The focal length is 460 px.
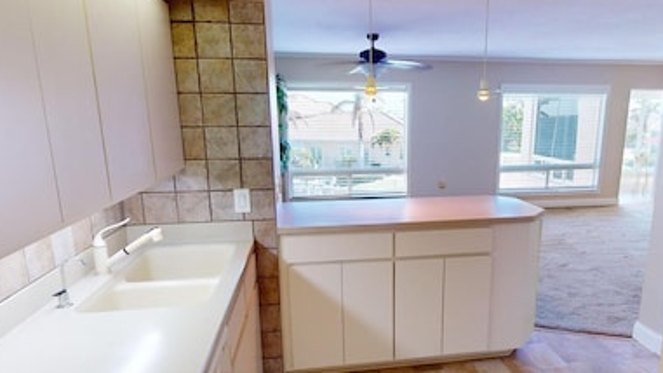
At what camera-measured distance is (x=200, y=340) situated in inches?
53.9

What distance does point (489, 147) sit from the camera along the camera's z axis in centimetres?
703

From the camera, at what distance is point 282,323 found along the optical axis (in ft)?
8.57

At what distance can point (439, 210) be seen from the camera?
281 cm

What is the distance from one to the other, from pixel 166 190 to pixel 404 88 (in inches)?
199

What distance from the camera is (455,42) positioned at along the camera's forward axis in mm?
5354

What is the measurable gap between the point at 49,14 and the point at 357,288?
1.89 m

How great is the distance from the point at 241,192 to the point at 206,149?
0.89 feet

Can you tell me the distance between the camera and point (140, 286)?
6.41ft

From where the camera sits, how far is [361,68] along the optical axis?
15.3ft

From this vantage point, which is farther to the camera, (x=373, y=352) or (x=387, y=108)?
(x=387, y=108)

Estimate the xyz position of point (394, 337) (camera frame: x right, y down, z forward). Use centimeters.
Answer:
(38, 91, 266)

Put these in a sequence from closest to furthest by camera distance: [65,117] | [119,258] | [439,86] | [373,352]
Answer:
[65,117], [119,258], [373,352], [439,86]

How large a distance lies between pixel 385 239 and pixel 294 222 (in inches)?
20.2

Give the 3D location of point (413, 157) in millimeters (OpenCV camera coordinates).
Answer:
(1291, -430, 6983)

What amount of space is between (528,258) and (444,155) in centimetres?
446

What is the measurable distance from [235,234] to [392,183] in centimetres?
500

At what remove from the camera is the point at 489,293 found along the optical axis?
267 centimetres

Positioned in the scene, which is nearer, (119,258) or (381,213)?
(119,258)

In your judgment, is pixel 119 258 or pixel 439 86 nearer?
pixel 119 258

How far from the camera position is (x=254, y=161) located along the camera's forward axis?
2.43m

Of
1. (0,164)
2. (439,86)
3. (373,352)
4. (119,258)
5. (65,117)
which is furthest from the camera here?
(439,86)

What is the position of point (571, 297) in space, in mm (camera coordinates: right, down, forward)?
(2153, 987, 3786)
